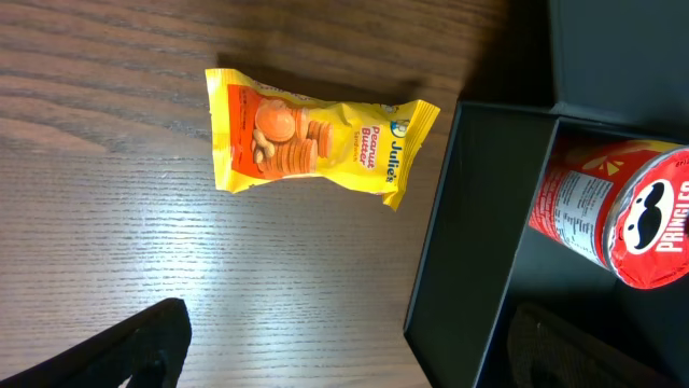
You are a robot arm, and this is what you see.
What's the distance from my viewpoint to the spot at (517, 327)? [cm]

9.2

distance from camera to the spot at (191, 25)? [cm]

18.0

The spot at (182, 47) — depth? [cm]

18.2

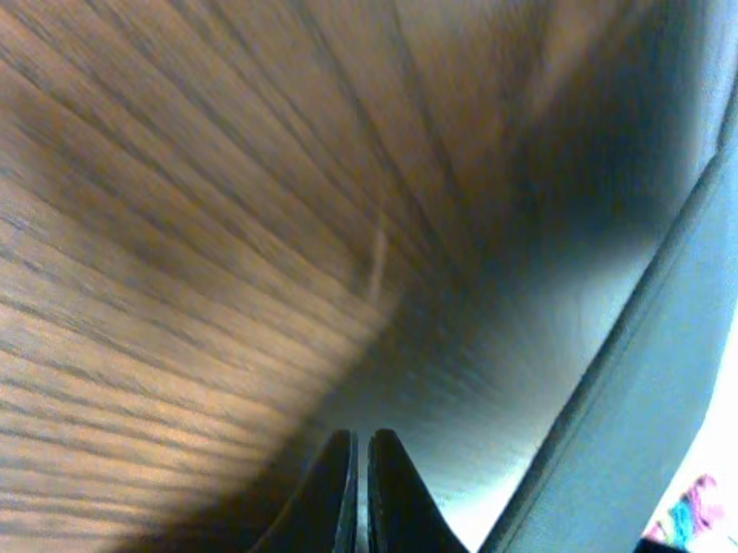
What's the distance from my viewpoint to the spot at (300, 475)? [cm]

16.3

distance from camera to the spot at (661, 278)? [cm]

14.6

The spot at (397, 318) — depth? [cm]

14.3

